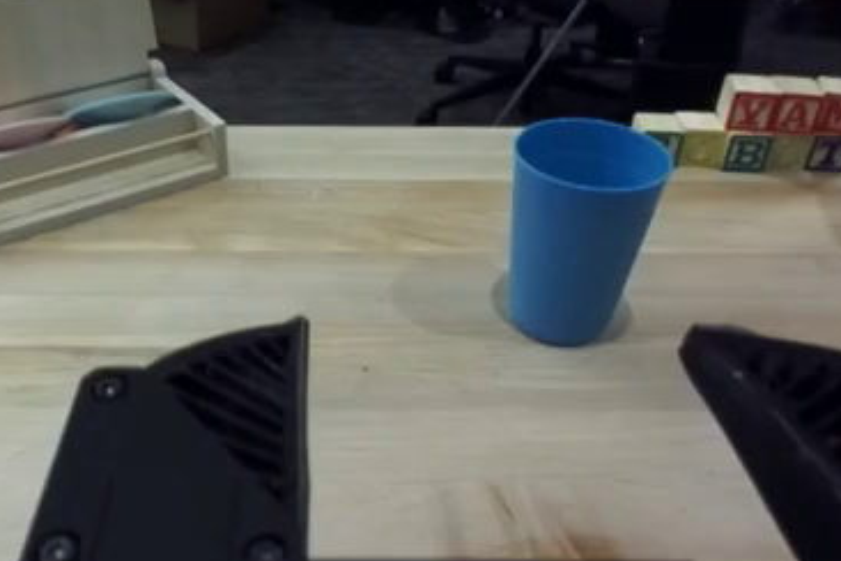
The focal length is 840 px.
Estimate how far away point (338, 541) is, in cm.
35.2
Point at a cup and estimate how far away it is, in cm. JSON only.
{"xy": [584, 228], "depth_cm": 39.6}
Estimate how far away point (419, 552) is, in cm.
34.7
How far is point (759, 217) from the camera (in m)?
0.549
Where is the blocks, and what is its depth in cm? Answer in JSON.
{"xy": [766, 118], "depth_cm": 58.7}
